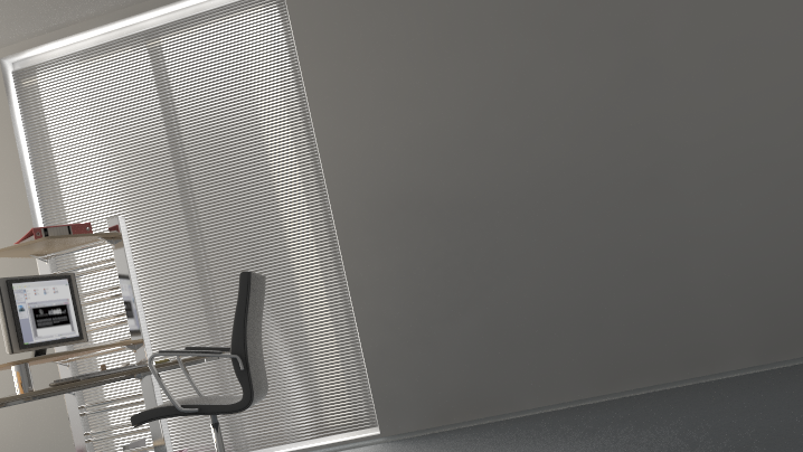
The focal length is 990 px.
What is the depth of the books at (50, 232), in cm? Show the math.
Edge pixels: (17, 240), (93, 231)
Actual size ≈ 40.3 cm
Apparent size = √((93 - 17)² + (240 - 231)²) = 77 px
Distance = focal length × actual size / apparent size = 990 × 40.3 / 77 = 518.1 cm
